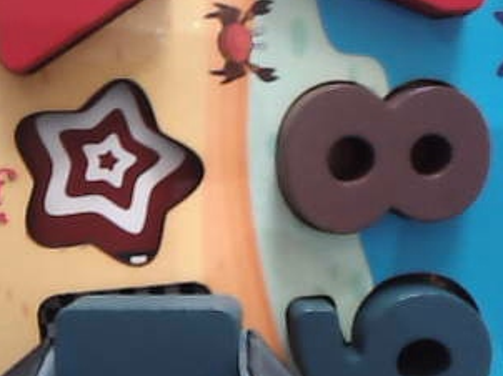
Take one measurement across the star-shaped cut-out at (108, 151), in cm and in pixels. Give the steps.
True span ≈ 3.3 cm
Edge pixels: (101, 87), (122, 262)
Span in the image = √((122 - 101)² + (262 - 87)²) = 176 px
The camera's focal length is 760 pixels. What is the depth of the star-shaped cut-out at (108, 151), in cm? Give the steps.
Depth = focal length · true span / span in the image = 760 · 3.3 / 176 = 14.2 cm
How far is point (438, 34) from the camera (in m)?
0.14
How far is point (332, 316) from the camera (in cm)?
14.2
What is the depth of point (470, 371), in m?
0.14
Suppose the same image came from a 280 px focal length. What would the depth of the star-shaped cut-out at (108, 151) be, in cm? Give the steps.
Depth = focal length · true span / span in the image = 280 · 3.3 / 176 = 5.2 cm
